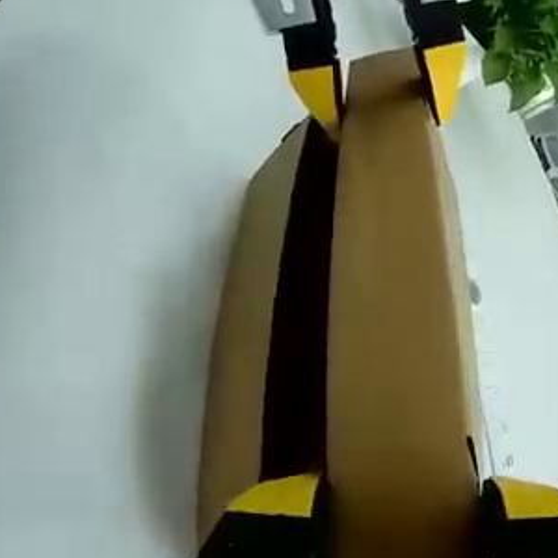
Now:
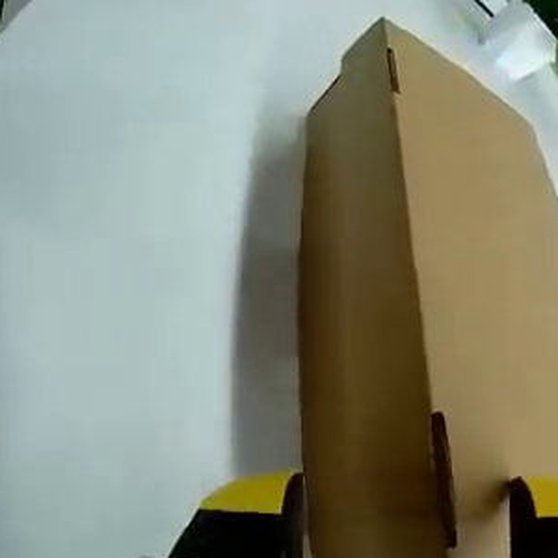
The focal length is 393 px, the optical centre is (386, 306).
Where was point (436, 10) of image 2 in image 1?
[361, 24]
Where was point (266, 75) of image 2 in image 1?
[133, 145]
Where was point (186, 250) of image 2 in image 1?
[52, 347]
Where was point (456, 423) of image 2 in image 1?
hidden
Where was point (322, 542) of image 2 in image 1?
out of view
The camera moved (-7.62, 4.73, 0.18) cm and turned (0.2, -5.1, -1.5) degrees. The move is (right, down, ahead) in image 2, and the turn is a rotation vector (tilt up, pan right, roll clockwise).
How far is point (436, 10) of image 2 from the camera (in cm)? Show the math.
In image 1: (361, 24)
Lens distortion: too large to triangulate
Depth ≈ 55.7 cm
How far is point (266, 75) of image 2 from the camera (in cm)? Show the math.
In image 1: (133, 145)
Lens distortion: too large to triangulate
Depth ≈ 24.5 cm
